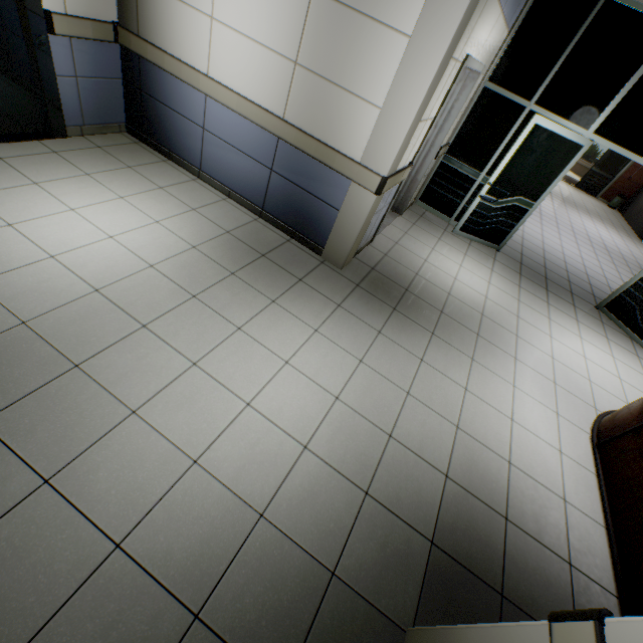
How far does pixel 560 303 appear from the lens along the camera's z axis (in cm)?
533

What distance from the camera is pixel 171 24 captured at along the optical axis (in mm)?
3320

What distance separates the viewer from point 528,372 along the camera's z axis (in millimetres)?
3709

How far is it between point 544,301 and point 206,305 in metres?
5.16

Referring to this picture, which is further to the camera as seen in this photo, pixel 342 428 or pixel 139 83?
pixel 139 83

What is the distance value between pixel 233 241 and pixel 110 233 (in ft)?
3.72

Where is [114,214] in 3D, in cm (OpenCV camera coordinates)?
(-204, -105, 316)

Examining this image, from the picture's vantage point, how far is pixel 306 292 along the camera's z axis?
3.34m

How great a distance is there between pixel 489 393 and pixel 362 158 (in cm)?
263

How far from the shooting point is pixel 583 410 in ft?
11.7

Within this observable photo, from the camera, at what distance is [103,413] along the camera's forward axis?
6.36 feet

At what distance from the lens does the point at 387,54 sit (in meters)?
2.60

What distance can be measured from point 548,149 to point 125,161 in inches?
231

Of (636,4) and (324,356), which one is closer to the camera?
(324,356)

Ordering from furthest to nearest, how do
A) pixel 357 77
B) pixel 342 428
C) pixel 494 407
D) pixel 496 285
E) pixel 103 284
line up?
1. pixel 496 285
2. pixel 494 407
3. pixel 357 77
4. pixel 103 284
5. pixel 342 428

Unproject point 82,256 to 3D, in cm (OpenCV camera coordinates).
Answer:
(-199, -54, 269)

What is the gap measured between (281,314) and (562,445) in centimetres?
295

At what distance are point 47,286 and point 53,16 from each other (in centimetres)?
282

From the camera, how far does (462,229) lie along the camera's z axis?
5.79 m

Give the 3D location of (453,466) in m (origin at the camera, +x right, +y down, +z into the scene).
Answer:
(1.03, 1.13, 2.51)

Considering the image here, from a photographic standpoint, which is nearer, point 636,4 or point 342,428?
point 342,428

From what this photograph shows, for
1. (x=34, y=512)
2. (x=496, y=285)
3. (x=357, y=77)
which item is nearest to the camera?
(x=34, y=512)

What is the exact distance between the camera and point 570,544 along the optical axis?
239 cm
